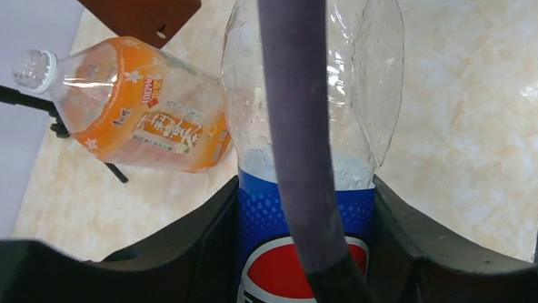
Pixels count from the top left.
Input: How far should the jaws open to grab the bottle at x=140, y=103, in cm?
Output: Roughly 10.1 centimetres.
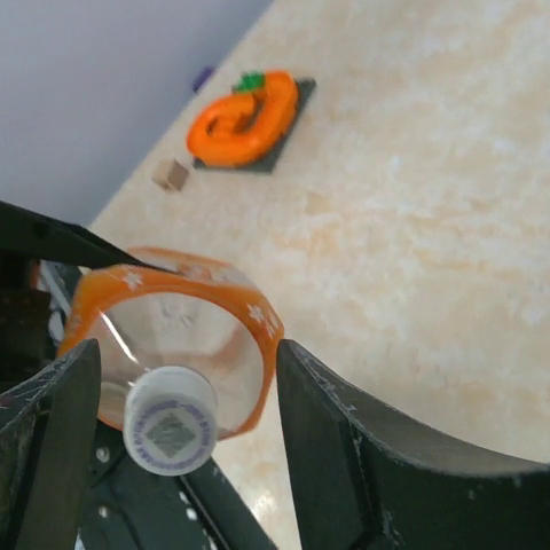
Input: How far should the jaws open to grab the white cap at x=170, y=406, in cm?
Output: Roughly 2.8 centimetres.
